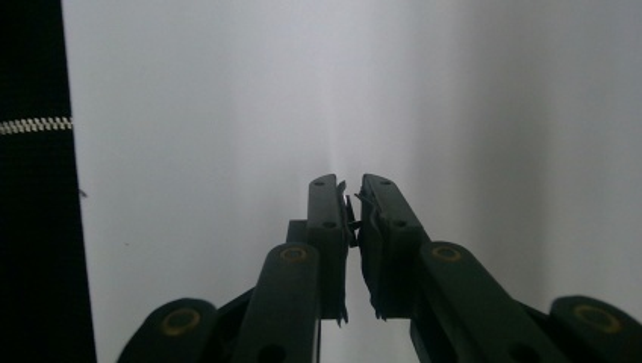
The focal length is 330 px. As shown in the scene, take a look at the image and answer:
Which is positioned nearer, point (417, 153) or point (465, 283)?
point (465, 283)

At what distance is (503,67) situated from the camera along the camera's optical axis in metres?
0.125

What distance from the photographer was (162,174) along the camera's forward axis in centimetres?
13.4

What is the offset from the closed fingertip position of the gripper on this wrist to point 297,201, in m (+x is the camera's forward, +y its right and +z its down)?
(0.021, -0.018, 0.000)

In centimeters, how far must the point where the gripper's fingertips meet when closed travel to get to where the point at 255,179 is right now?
4.2

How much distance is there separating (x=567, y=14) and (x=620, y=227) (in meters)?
0.086

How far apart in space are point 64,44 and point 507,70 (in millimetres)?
175

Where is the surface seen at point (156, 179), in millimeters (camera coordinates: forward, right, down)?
(134, -67, -1)

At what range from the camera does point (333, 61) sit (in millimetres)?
126

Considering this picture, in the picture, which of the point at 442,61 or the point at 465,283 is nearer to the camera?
the point at 465,283

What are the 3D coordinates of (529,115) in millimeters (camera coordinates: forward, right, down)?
(127, 82, -26)

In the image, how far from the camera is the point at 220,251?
0.449 ft

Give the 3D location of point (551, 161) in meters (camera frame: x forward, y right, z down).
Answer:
(0.129, 0.092, -0.008)

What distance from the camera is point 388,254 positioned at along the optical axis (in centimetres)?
7.7

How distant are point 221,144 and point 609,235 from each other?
0.160 meters

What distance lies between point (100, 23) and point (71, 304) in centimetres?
12.0

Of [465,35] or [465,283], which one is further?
[465,35]

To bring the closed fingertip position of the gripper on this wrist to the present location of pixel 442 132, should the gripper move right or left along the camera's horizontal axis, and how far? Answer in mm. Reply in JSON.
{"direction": "right", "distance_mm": 39}

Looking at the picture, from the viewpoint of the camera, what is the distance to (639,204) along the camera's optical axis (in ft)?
0.426

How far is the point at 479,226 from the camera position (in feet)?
0.436

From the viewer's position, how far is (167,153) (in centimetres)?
13.3

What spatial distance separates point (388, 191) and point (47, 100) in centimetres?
14.3

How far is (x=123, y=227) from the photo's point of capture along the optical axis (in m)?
0.137

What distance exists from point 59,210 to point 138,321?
0.058m

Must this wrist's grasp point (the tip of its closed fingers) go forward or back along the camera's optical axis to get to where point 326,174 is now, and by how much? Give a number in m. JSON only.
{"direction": "forward", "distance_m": 0.019}
